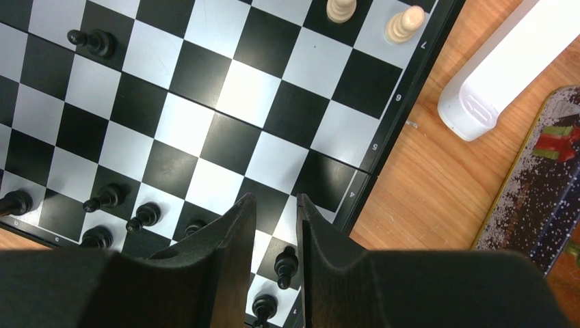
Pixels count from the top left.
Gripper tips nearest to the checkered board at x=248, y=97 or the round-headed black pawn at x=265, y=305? The checkered board
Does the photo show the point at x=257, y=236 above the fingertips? No
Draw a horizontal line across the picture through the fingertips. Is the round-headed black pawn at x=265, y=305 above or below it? Below
